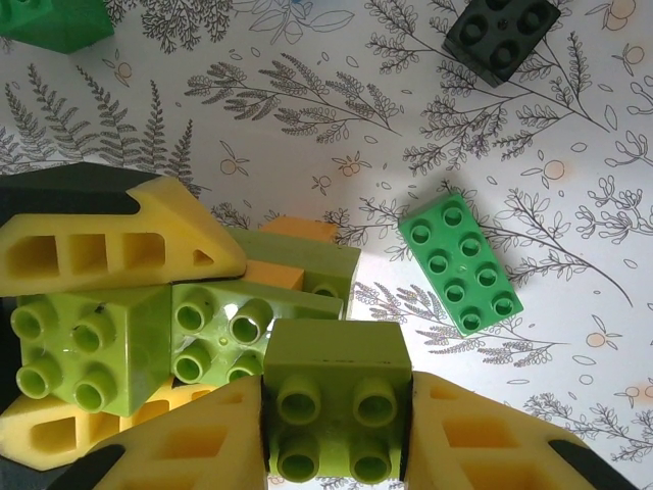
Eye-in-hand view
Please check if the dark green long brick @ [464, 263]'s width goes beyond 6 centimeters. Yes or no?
No
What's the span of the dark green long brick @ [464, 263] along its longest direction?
6.4 centimeters
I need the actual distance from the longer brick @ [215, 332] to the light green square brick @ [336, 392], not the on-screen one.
4.4 centimeters
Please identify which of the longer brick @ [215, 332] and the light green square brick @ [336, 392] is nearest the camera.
The light green square brick
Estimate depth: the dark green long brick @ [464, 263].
18.2 centimeters
